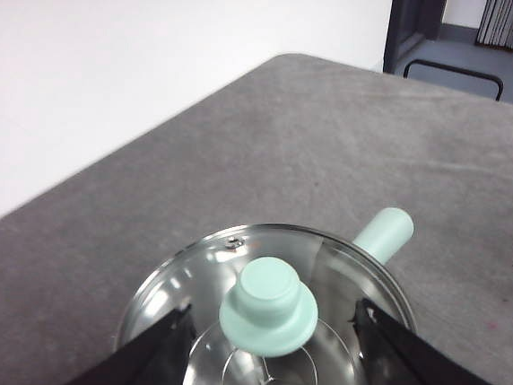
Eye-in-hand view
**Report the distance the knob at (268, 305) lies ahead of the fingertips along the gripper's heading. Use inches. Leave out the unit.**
2.2

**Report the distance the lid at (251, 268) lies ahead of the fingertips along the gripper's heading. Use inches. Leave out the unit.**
2.9

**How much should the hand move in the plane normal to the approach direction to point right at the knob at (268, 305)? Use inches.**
0.2 left / 1.3 down

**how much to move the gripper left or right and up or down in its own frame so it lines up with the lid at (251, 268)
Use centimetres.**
1.2 left / 2.3 down

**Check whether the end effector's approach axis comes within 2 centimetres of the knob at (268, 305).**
No

